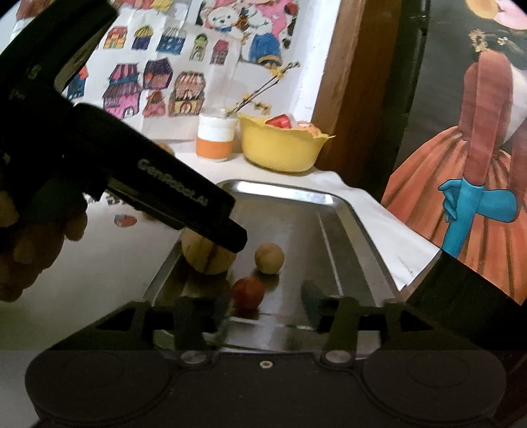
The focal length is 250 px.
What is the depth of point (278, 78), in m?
0.430
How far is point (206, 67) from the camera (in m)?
0.431
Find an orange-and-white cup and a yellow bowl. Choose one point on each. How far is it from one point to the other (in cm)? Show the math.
Orange-and-white cup: at (216, 129), depth: about 45.8 cm
Yellow bowl: at (277, 149), depth: about 46.6 cm
Offset across the image: about 12.7 cm
Depth offset = 46.6 - 45.8 = 0.8 cm
Total distance = sqrt(offset across the image^2 + depth offset^2) = sqrt(12.7^2 + 0.8^2) = 12.7 cm
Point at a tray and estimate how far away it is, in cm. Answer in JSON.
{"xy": [324, 241], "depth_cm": 28.5}
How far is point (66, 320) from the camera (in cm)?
11.9
